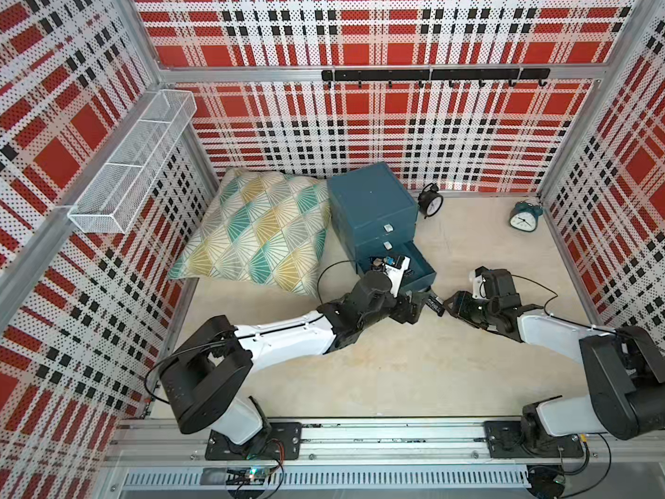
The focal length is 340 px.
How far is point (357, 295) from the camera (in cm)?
63.9
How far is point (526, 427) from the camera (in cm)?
67.2
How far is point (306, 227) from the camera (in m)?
0.97
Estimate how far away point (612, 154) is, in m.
0.93
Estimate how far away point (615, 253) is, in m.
0.93
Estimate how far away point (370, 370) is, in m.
0.86
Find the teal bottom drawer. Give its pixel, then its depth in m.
(419, 271), 1.022 m
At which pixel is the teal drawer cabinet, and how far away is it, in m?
(374, 216), 0.874 m
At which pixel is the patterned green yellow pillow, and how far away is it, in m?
(264, 226), 0.944 m
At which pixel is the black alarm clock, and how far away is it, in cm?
(430, 201), 112.1 cm
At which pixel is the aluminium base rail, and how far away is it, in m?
(646, 464), 0.777 m
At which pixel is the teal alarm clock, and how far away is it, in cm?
(525, 216), 110.4 cm
